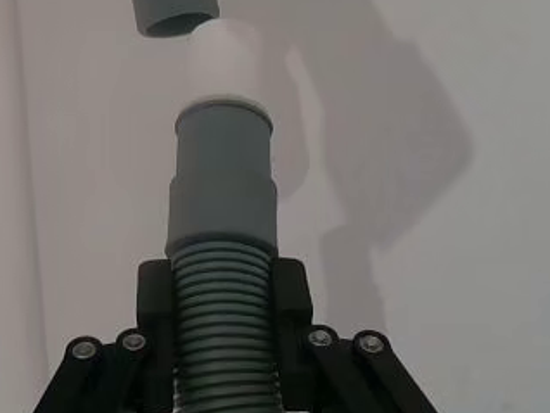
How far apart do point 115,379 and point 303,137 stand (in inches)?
7.00

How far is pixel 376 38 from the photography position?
275 mm

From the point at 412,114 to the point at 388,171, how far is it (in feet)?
0.076

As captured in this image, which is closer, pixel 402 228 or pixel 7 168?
pixel 402 228

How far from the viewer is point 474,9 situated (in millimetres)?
249

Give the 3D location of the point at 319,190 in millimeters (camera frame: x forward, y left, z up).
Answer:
(287, -18, 7)

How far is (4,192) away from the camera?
19.06 inches

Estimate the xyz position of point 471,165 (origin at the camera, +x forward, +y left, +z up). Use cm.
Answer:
(24.5, -6.7, 1.4)

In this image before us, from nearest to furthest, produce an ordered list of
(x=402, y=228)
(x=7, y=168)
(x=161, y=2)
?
(x=161, y=2) → (x=402, y=228) → (x=7, y=168)

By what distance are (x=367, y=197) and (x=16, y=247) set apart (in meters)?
0.310

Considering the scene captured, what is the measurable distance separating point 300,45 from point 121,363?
0.647ft

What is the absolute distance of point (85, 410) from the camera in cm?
12.7

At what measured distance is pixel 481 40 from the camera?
24.7 cm

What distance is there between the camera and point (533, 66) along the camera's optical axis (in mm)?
235

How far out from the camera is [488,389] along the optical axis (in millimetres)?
228

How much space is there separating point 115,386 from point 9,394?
1.232ft

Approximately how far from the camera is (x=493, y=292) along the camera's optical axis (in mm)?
233

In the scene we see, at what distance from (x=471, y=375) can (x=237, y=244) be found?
0.114 metres

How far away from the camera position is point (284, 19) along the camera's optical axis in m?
0.308

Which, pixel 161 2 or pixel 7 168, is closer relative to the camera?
pixel 161 2

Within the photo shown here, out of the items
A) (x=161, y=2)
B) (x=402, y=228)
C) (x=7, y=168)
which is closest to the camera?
(x=161, y=2)

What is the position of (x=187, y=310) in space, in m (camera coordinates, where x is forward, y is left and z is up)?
(0.151, 0.020, -0.023)

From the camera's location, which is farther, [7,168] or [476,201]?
[7,168]
